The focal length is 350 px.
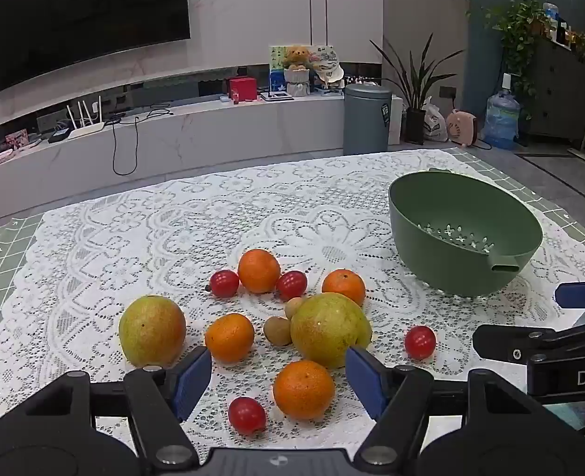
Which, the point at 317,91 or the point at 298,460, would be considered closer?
the point at 298,460

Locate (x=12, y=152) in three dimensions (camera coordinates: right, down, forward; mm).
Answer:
(-1532, -519, 1435)

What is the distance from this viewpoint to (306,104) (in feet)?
5.979

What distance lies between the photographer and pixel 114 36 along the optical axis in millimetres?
1430

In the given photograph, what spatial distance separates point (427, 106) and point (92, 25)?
2.096 meters

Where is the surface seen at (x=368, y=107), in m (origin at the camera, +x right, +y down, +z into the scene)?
(0.392, -0.675, 1.691)

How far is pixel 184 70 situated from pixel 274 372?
1895 millimetres

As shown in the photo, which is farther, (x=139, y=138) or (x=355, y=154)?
(x=355, y=154)

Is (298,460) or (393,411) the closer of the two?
(298,460)

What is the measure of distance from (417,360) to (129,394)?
0.276 metres

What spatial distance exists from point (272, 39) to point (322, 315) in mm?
1968

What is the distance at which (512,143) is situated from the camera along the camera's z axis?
2.262 m

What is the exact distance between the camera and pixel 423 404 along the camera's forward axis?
0.256 ft

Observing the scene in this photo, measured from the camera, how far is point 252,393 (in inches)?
10.78

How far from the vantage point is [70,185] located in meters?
1.587

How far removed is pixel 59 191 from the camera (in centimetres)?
157.7

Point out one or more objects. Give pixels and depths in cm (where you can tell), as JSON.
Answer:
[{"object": "grey bin", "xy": [367, 118], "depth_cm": 172.4}, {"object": "green colander bowl", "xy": [463, 238]}, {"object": "TV console", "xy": [182, 130], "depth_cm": 168.0}]

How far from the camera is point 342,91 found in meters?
1.946
